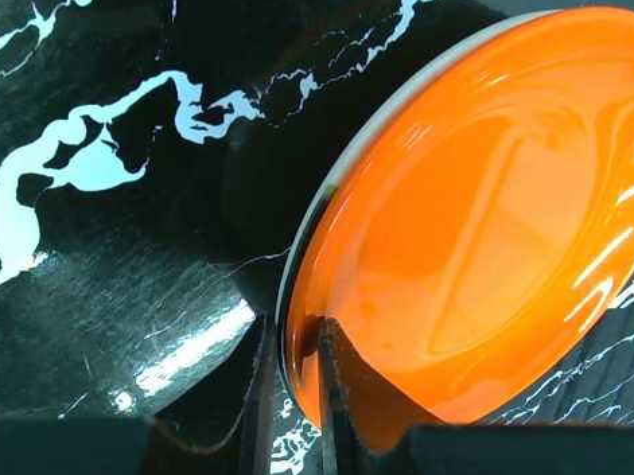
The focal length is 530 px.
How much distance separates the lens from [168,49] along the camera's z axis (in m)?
0.13

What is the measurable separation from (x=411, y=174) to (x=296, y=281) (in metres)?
0.04

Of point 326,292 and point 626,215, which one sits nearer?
point 326,292

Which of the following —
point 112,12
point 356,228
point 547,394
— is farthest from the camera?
point 547,394

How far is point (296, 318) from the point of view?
0.14m

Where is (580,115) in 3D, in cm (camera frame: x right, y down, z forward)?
(7.9, -3.7, 16.0)

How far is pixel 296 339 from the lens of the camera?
5.54 inches

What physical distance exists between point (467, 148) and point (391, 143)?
0.03 metres

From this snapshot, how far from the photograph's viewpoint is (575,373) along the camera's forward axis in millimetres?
258

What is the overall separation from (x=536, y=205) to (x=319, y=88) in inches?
3.30

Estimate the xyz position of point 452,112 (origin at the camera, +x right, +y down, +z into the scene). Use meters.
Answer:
(0.035, -0.032, 0.138)

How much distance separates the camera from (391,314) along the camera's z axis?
0.568 feet

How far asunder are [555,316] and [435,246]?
0.07 m

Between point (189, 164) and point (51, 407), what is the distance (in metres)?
0.09

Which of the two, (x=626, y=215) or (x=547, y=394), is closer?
(x=626, y=215)

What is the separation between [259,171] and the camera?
0.15 metres

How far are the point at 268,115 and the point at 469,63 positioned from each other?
53mm

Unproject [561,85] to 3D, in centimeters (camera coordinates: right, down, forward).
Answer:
(6.9, -4.3, 14.9)

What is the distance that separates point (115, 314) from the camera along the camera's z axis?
0.506ft

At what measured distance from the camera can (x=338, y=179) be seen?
0.435ft

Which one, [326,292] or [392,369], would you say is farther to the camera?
[392,369]

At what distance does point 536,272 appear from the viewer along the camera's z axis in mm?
191

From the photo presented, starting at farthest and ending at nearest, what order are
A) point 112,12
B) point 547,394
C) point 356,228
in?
point 547,394 > point 356,228 > point 112,12
